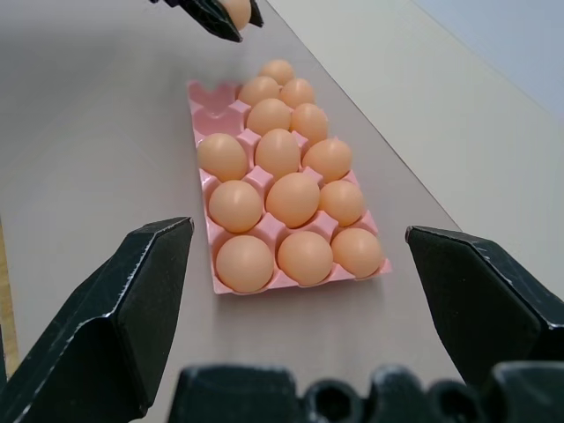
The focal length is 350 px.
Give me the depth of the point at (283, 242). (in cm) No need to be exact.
25 centimetres

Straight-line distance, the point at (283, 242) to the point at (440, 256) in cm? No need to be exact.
17 centimetres

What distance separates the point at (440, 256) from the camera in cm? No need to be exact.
8 centimetres

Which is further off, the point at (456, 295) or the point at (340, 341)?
the point at (340, 341)

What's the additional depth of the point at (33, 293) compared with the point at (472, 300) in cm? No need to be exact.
15 centimetres

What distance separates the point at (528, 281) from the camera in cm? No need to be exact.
6 centimetres

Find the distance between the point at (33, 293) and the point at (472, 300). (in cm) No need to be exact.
25 centimetres

